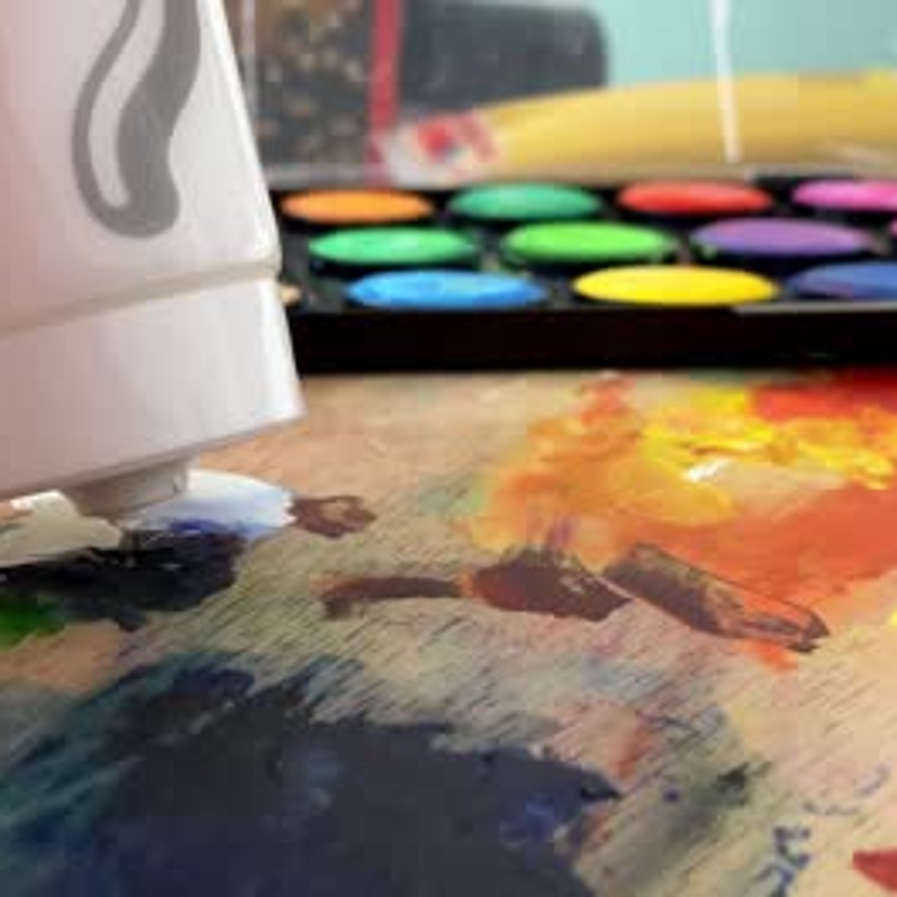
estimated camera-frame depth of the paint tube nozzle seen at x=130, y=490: 274 mm
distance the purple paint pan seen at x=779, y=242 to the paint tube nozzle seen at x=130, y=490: 149 mm
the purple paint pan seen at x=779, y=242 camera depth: 384 mm
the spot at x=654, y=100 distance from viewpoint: 464 mm
